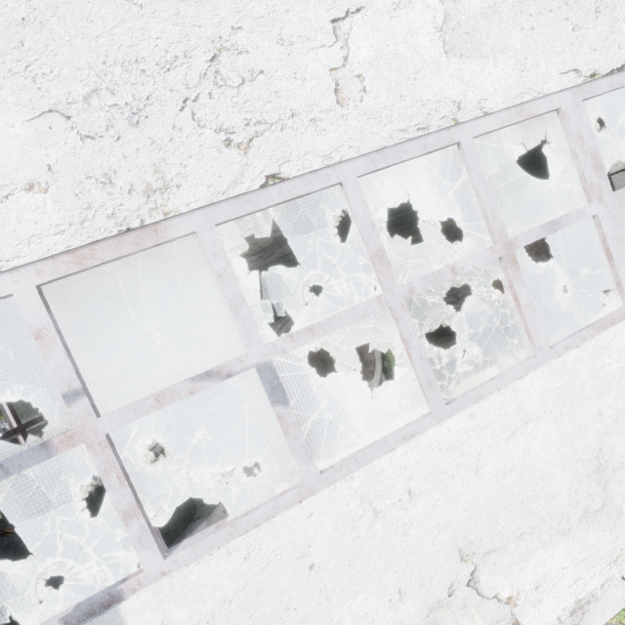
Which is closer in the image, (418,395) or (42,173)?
(42,173)

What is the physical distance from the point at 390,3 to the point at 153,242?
300 cm

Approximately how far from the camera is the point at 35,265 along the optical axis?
223cm

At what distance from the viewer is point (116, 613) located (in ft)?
7.40

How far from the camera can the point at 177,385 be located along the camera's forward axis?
94.8 inches

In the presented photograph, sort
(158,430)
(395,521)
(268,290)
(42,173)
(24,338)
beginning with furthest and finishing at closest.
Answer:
(268,290), (158,430), (24,338), (395,521), (42,173)

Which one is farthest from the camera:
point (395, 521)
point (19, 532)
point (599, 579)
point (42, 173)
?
point (19, 532)

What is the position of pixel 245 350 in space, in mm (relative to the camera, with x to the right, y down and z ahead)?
(-4331, 2434, 20234)

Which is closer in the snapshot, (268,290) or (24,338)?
(24,338)

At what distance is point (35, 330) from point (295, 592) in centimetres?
283

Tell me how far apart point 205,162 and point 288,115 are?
0.80 meters

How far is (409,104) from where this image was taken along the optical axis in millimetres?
2846

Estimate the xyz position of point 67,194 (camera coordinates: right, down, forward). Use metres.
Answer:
(-1.76, -0.85, 2.25)

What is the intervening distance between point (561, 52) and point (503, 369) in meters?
3.33

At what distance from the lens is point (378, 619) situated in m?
2.68

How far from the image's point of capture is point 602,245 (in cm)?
342

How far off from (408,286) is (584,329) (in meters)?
2.06

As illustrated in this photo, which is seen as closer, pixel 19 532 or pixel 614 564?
pixel 614 564

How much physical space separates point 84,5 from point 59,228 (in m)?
1.66

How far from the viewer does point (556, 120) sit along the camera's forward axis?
335 centimetres

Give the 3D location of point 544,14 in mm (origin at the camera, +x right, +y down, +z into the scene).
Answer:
(2372, -3051, 3195)

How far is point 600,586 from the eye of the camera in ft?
10.5

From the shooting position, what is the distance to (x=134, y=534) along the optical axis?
7.62 feet
